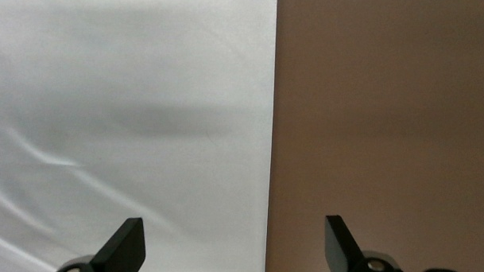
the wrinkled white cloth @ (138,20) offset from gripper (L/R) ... left by 9.9 cm
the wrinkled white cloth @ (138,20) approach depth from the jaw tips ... 14.3 cm
